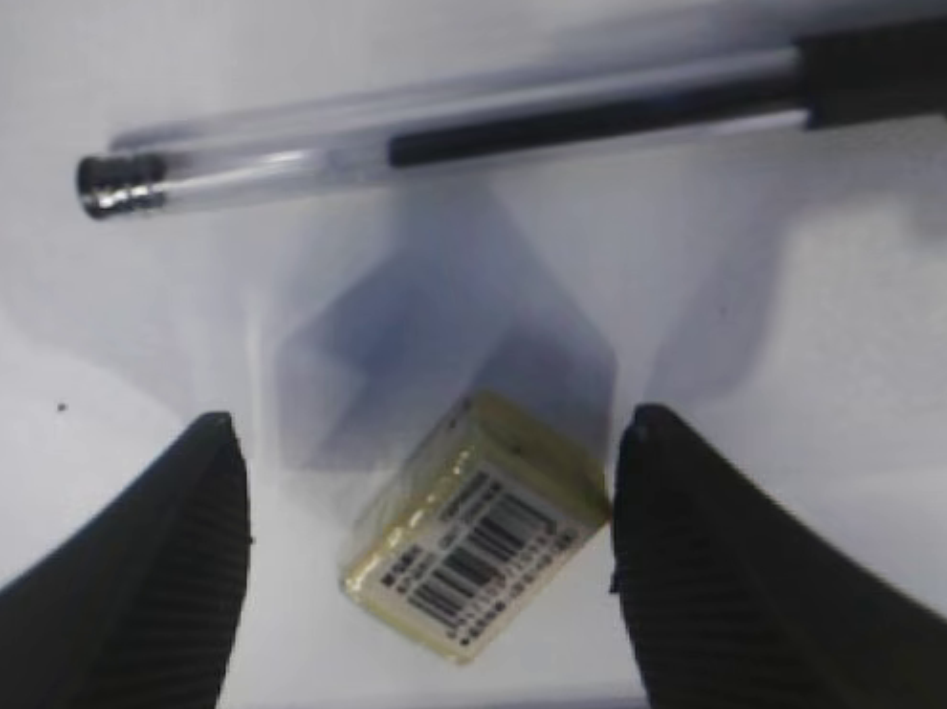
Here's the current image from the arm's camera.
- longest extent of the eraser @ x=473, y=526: 35 mm
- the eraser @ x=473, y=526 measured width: 24 mm
